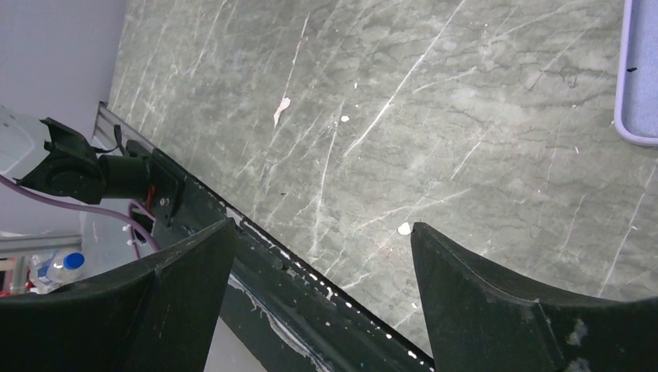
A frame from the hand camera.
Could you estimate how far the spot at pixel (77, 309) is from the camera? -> 5.9 cm, roughly.
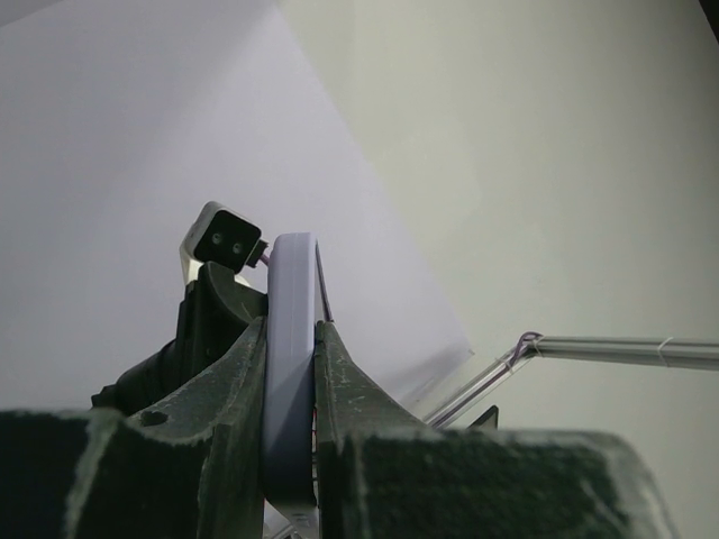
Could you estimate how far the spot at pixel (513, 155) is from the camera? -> 119.1 cm, roughly.
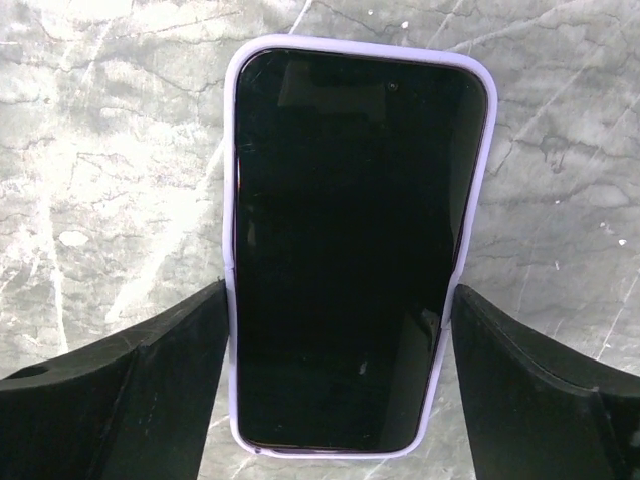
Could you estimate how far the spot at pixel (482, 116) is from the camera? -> 12.7 cm, roughly.
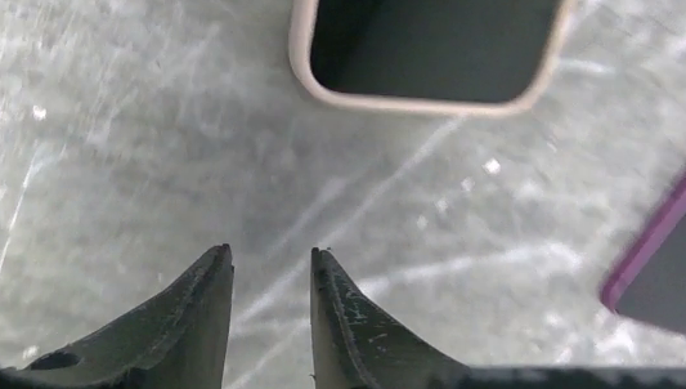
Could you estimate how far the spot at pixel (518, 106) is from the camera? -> 17.8 cm, roughly.
